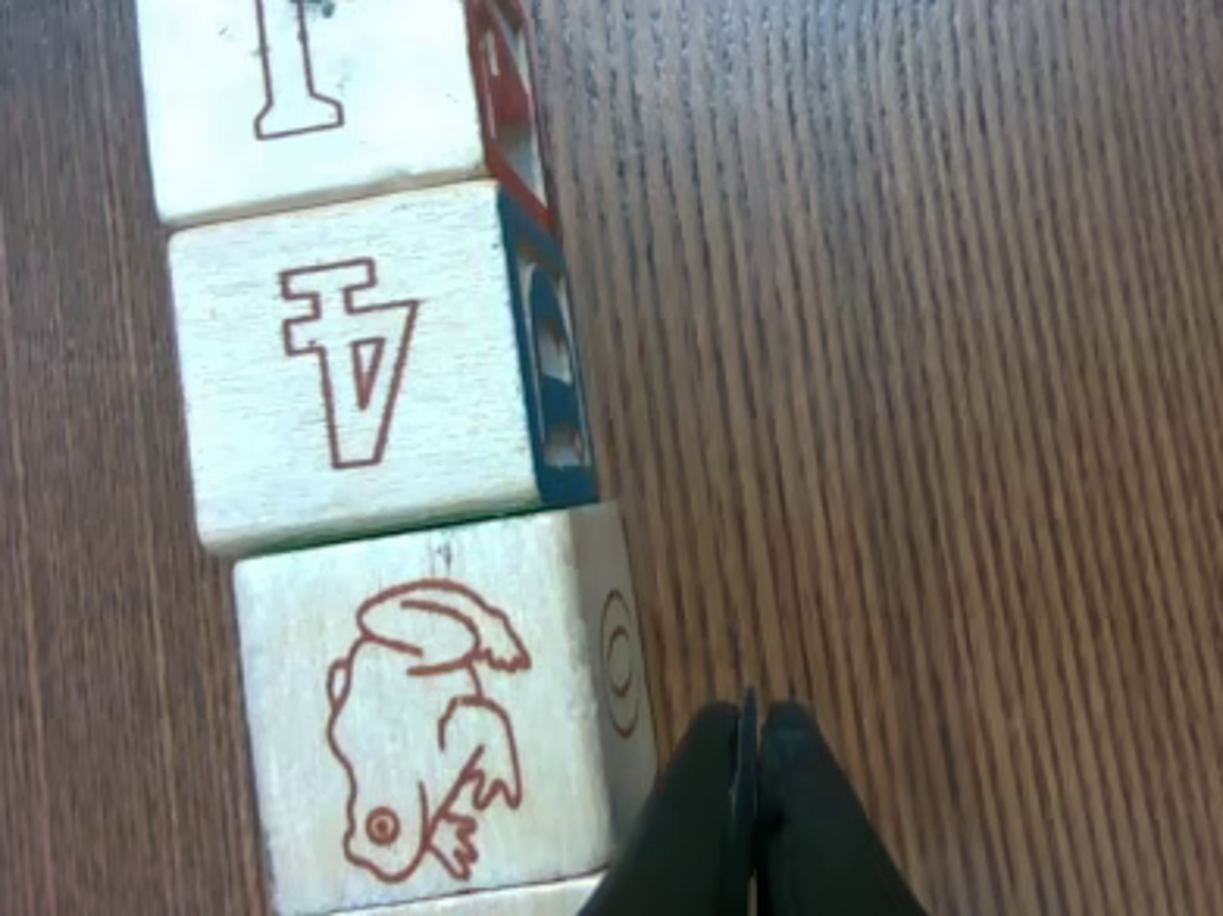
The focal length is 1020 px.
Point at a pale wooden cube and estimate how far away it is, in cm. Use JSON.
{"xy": [373, 314], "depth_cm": 8.8}
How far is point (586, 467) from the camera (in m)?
0.111
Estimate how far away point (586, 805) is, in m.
0.084
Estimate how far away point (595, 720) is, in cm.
8.5
